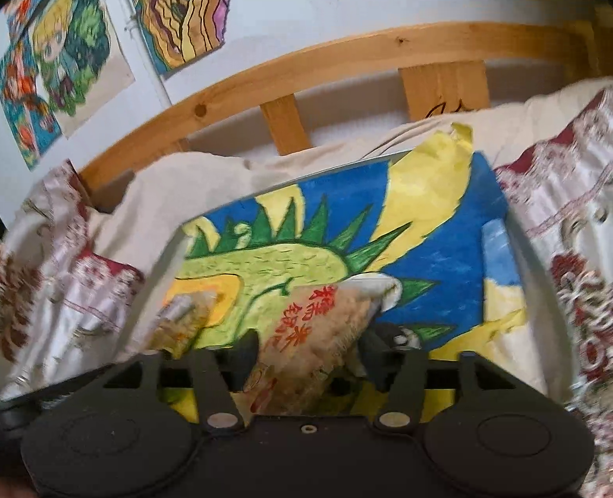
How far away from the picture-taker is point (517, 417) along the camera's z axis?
4.6cm

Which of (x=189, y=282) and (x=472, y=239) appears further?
(x=189, y=282)

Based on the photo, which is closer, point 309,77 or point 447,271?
point 447,271

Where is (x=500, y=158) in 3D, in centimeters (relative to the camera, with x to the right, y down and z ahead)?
(18.5, -9.0, 22.7)

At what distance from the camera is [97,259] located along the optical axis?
315mm

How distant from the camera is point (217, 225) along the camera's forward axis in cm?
35.0

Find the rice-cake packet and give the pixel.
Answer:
(306, 340)

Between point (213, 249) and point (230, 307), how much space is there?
107 millimetres

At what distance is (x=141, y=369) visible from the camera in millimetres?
74

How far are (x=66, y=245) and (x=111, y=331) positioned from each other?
8.23 inches

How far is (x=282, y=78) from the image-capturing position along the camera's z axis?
1.079 ft

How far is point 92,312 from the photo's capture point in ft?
0.888

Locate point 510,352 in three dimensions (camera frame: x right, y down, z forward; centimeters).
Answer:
(11.3, 5.6, 12.6)

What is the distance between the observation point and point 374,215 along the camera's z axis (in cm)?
26.5

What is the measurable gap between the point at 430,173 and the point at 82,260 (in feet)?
1.384

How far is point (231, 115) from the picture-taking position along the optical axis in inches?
14.47

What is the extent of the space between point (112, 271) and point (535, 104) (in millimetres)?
555

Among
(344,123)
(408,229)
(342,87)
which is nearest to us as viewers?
(408,229)
